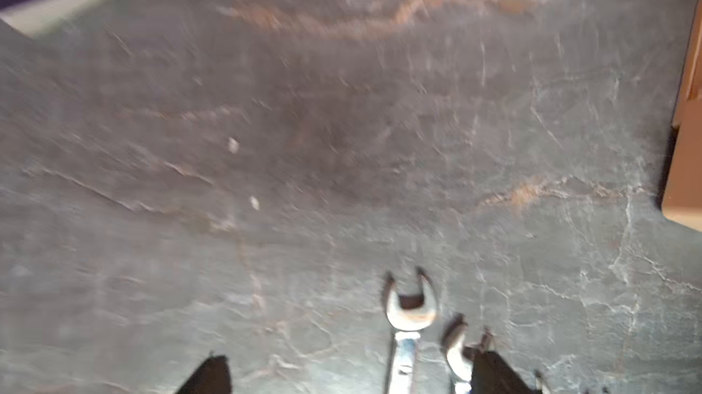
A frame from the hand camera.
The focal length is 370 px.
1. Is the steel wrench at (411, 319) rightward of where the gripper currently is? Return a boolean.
true
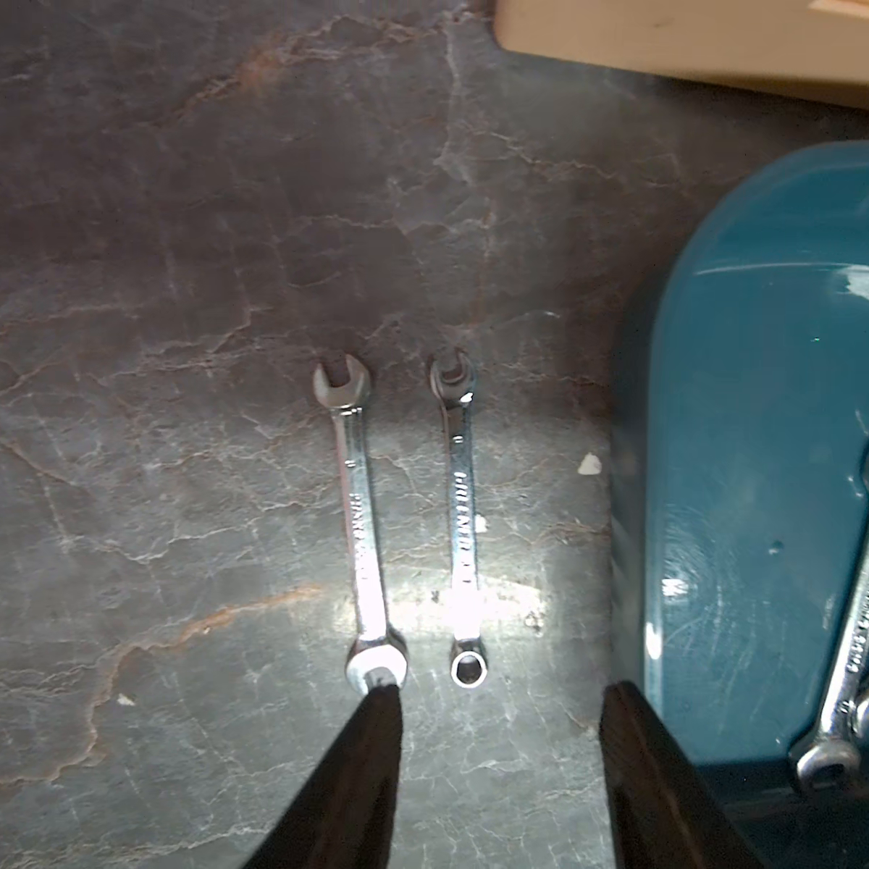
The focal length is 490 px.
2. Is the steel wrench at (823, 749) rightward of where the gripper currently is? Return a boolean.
true
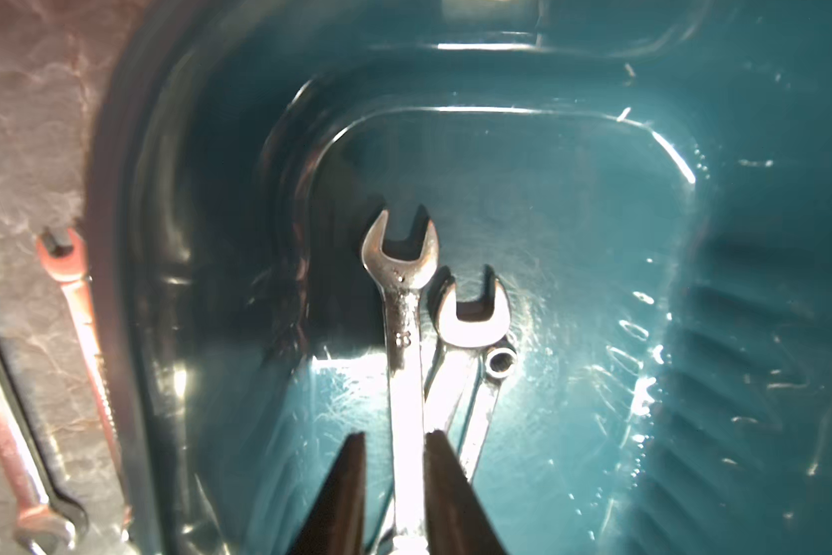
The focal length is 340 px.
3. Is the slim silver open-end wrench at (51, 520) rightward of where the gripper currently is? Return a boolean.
false
